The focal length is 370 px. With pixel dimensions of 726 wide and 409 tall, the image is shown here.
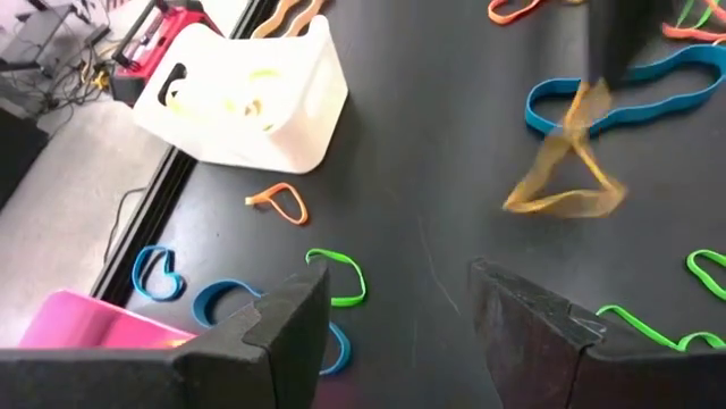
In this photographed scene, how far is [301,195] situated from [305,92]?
0.10 meters

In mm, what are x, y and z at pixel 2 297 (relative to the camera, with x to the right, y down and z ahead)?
(-1694, 415, 1697)

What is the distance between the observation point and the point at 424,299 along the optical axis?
28.9 centimetres

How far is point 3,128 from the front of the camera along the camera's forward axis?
1945 mm

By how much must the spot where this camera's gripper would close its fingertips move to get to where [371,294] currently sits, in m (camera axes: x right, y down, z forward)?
(-0.006, 0.053, 0.195)

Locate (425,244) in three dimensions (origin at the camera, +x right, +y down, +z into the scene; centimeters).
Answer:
(5.0, 3.1, 30.8)

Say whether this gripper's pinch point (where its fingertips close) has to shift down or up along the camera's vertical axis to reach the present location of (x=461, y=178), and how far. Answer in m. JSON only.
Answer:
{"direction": "up", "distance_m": 0.044}

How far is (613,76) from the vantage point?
0.541 ft

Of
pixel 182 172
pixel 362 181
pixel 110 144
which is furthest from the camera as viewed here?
pixel 110 144

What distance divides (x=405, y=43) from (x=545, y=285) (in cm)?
29.5

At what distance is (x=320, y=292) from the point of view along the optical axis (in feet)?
0.29

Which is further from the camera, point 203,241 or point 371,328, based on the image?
point 203,241

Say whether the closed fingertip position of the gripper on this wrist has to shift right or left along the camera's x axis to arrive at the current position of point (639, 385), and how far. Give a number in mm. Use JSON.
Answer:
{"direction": "right", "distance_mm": 23}

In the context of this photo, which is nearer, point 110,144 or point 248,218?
point 248,218

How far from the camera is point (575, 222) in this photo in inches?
10.98

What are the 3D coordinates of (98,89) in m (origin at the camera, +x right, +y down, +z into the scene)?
(-1.608, -0.711, 2.178)

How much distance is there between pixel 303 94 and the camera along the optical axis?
317 mm

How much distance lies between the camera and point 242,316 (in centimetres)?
7.0

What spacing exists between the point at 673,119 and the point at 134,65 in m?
1.70

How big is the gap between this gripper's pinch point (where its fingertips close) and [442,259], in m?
0.20

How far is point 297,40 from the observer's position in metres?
0.38

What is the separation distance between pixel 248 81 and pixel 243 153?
0.11 m

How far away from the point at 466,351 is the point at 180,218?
324 millimetres

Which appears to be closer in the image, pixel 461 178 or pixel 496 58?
pixel 461 178

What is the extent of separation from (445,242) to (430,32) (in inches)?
9.77

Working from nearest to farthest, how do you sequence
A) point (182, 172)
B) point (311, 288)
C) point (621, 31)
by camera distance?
point (311, 288)
point (621, 31)
point (182, 172)

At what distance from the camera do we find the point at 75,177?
6.266 ft
